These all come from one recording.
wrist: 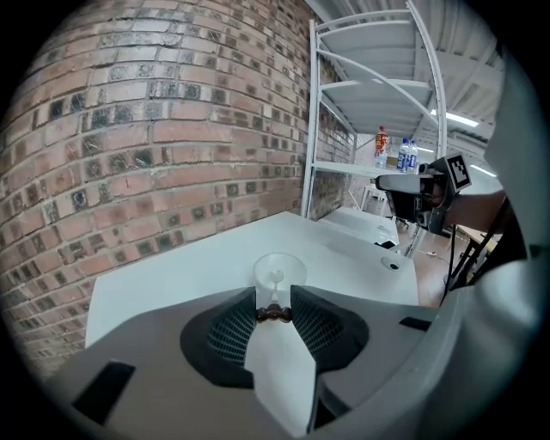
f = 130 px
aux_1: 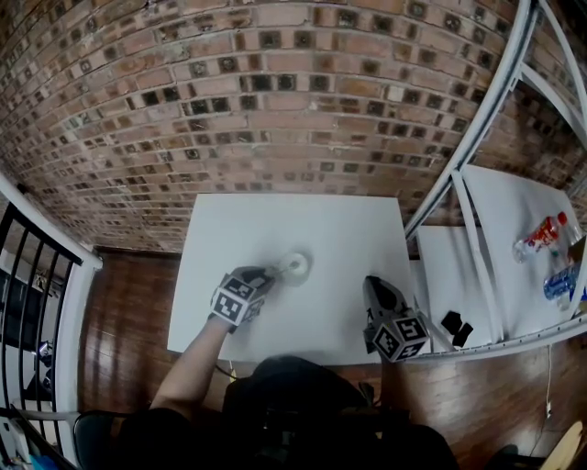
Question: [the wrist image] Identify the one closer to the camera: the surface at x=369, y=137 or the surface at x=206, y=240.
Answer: The surface at x=206, y=240 sits closer.

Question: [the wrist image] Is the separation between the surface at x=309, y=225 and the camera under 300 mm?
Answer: nope

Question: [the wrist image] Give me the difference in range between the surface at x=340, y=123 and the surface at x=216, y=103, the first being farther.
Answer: About 607 mm further away.

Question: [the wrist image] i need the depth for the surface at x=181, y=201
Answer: It's roughly 330 mm from the lens.

